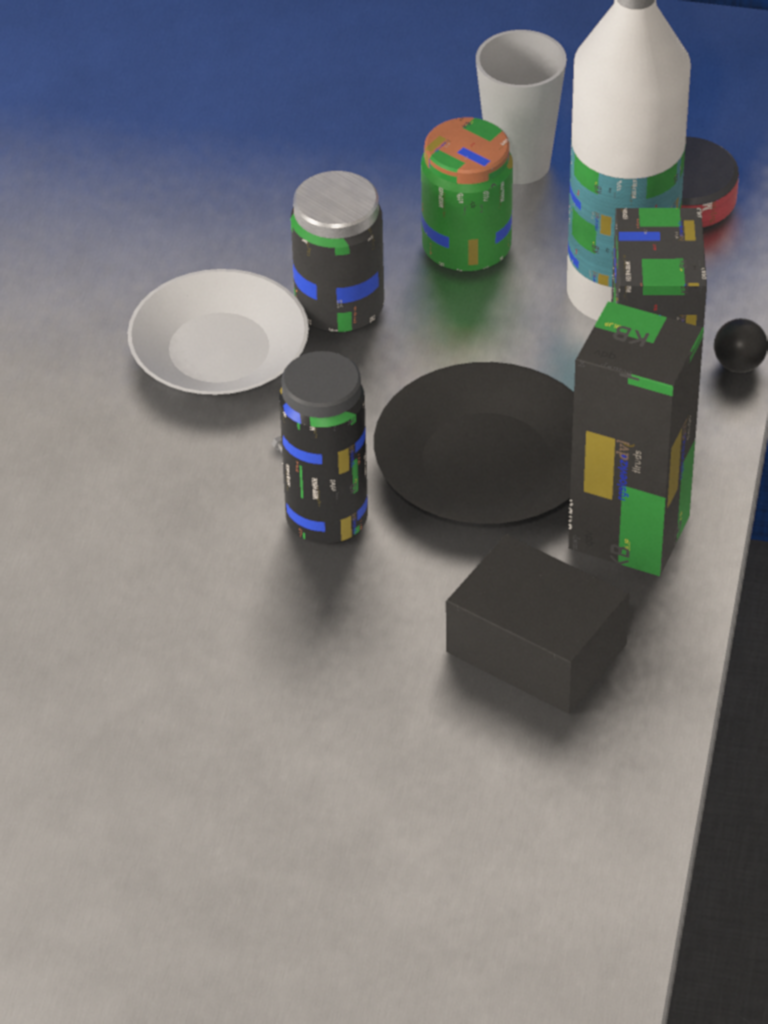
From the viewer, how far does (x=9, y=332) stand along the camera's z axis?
2634mm

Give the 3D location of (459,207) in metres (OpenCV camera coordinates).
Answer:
(0.060, -0.243, 2.617)

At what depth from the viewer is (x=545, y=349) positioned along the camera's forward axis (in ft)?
8.566

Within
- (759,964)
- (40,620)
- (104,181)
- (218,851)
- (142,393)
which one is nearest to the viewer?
(218,851)

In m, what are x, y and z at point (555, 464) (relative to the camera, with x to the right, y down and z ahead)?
(0.132, -0.036, 2.515)

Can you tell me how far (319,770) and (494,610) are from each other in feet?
0.557

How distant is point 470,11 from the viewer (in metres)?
2.905

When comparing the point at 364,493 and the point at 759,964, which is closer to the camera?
the point at 364,493

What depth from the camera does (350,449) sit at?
240.1 cm

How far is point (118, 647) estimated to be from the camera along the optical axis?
2.405m

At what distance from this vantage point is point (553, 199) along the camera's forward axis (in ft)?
8.967

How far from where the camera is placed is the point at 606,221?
2552mm

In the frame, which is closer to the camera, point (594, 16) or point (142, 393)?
point (142, 393)

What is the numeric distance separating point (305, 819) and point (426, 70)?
2.699 feet

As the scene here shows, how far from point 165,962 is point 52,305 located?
0.657m

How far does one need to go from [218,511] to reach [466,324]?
10.99 inches

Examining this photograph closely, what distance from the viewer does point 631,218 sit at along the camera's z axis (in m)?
2.475
